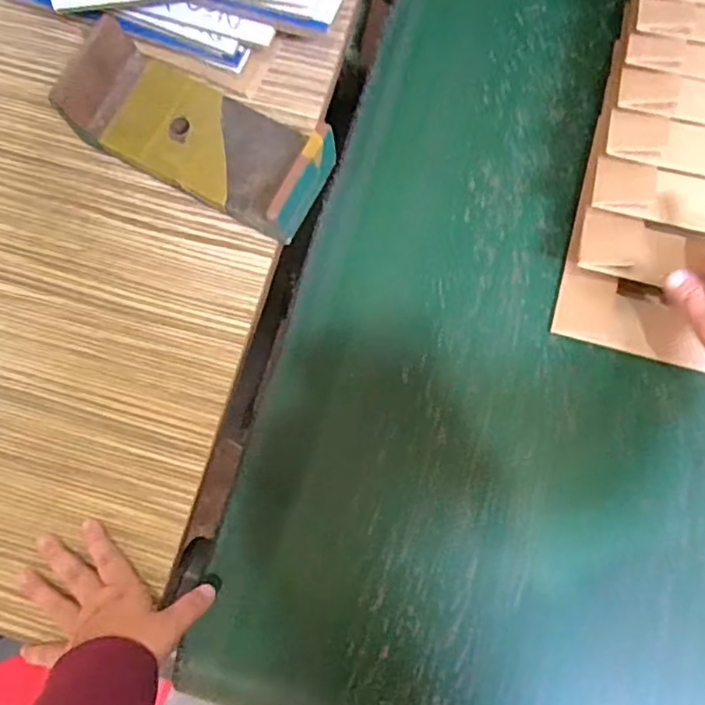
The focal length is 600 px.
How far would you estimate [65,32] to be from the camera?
1.988 feet

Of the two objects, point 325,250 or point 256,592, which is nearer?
point 256,592

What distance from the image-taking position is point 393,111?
0.635m

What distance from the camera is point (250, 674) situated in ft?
1.701

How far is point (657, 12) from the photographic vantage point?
0.557 meters

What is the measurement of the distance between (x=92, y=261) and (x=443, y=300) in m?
0.337

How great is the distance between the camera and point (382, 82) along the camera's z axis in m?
0.645

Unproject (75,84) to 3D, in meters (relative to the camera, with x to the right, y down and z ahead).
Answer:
(-0.244, -0.236, 0.523)

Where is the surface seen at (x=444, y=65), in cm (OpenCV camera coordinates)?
(10.0, -31.3, 64.6)

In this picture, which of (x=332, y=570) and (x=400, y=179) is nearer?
(x=332, y=570)

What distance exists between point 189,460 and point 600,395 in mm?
379

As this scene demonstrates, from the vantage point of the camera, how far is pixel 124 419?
0.531m

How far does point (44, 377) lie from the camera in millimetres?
541

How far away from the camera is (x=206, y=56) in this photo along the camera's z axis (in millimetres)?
569

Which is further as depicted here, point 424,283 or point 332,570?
point 424,283

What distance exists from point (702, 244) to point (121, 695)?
573 millimetres

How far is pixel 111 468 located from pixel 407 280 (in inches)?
12.75

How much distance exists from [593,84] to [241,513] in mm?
570

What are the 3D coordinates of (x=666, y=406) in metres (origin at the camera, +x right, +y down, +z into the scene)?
(0.288, 0.049, 0.548)

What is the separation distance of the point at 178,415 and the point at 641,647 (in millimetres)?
443

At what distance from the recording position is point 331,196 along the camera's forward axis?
0.613m
